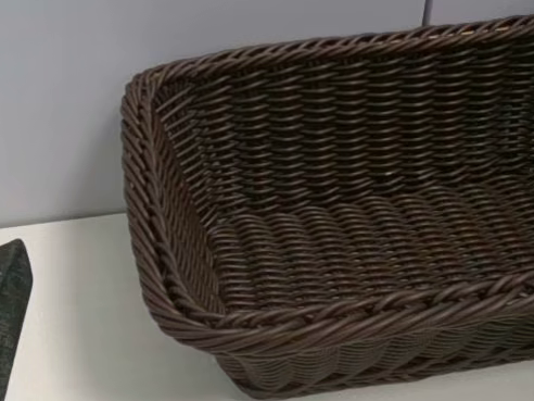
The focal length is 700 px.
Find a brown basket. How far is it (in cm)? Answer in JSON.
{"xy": [367, 173], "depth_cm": 43.6}
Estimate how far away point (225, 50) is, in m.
0.391
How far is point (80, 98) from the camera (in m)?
0.404
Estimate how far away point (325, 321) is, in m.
0.267
